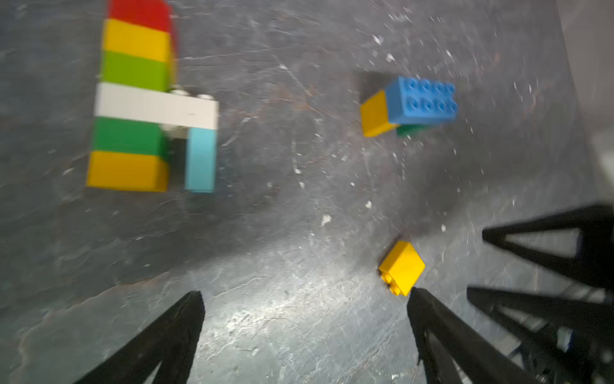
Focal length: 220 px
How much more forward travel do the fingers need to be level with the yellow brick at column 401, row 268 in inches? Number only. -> 3.7
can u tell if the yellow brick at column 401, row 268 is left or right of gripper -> right
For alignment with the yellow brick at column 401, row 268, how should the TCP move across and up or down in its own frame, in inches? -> 3.8 to the right, then 3.1 down
